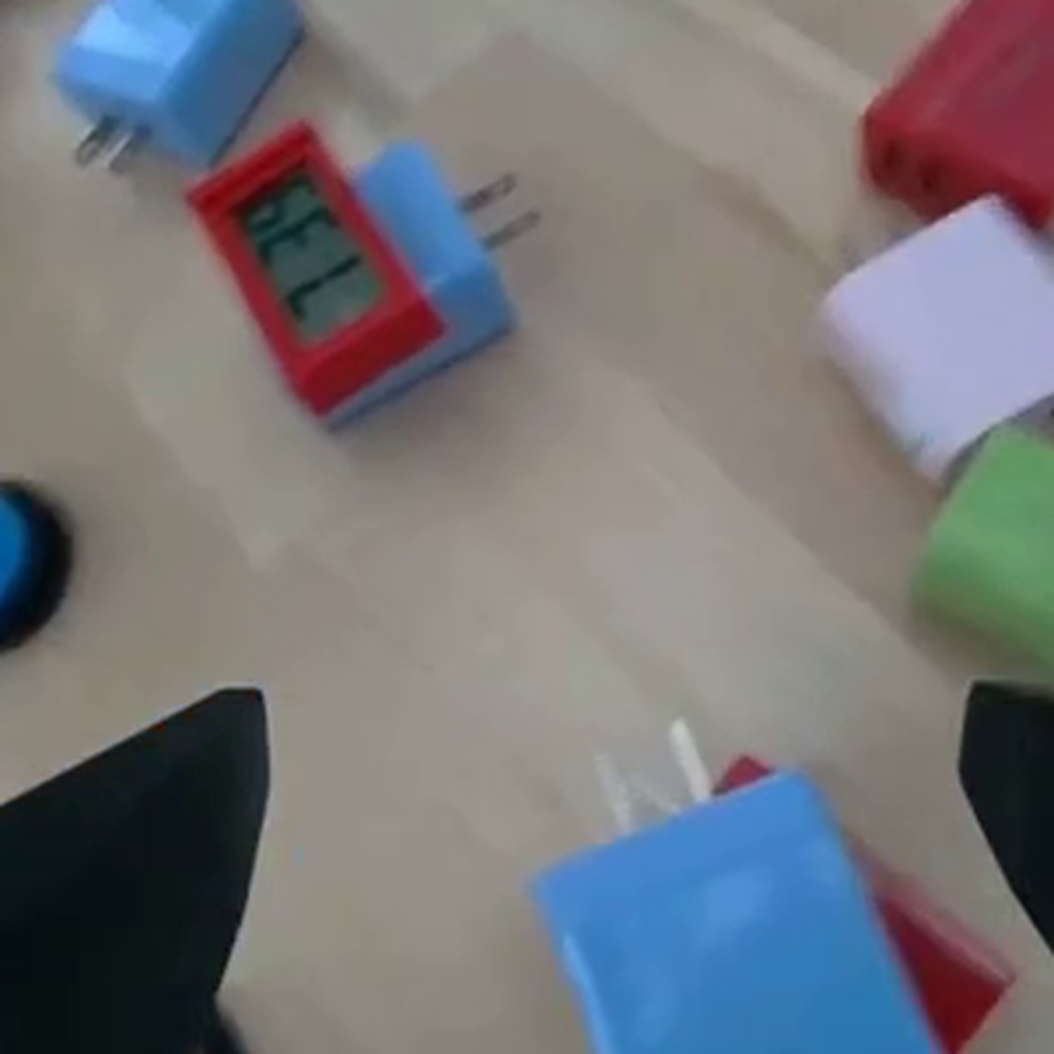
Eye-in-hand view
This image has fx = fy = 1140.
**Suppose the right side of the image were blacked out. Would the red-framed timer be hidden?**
no

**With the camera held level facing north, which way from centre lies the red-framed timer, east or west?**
west

